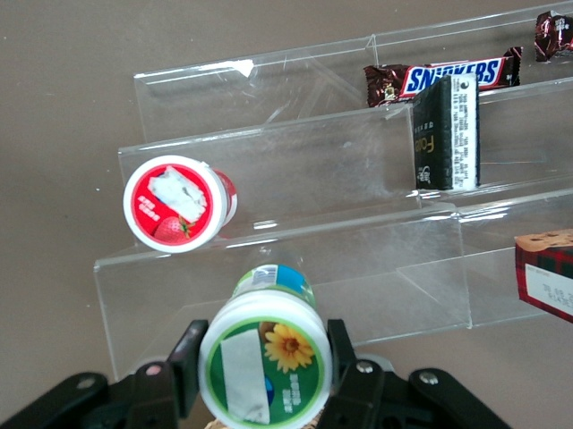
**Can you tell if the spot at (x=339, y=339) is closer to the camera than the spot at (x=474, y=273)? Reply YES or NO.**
YES

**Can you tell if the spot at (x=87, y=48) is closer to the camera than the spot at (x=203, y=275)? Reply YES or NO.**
NO

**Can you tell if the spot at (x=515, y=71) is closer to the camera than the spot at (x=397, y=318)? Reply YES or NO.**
NO

